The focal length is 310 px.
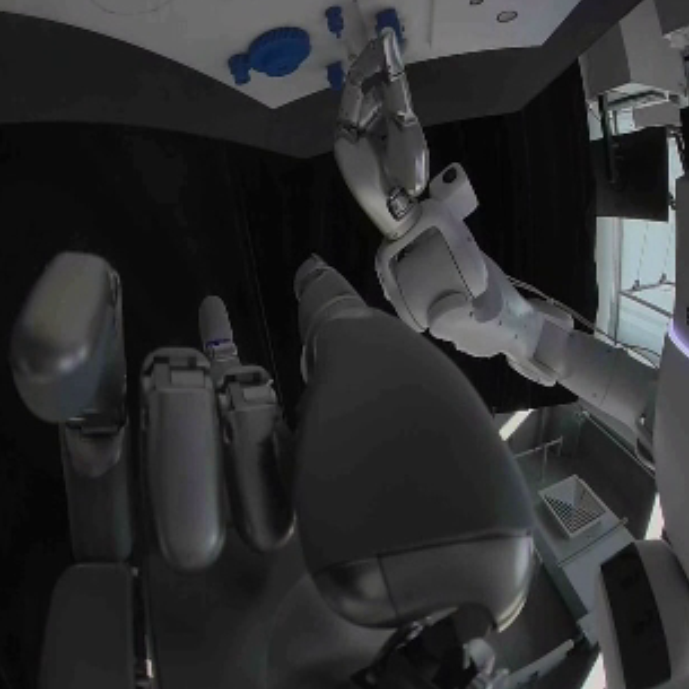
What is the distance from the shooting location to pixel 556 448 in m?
2.69

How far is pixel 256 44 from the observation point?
214 millimetres

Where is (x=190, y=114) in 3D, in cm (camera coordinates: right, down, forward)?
(-20.0, -25.3, 32.7)

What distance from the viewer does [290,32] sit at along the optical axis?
0.696 feet

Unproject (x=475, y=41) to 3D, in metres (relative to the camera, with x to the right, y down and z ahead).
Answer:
(0.168, -0.284, 0.278)

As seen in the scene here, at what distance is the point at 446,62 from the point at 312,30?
22.5 centimetres

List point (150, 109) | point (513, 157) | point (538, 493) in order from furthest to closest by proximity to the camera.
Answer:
point (538, 493), point (513, 157), point (150, 109)

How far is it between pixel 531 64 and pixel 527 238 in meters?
1.19

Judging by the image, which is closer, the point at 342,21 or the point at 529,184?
the point at 342,21

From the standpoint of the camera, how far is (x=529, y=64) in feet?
1.15

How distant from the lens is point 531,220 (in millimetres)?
1327

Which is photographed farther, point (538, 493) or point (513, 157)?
point (538, 493)

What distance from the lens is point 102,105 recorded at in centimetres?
20.6

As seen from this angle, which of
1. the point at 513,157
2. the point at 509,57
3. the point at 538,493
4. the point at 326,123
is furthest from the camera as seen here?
the point at 538,493

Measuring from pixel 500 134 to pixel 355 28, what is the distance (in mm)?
1391

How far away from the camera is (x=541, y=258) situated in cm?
135.7

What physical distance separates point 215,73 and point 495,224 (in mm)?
1450

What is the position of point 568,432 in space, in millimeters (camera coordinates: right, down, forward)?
(2314, 714, 2645)

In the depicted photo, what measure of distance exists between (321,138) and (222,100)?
0.40m

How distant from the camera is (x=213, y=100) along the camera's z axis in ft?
1.03

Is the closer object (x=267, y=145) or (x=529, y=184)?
(x=267, y=145)

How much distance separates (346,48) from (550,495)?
3214mm

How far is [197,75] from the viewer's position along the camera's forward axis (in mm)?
243
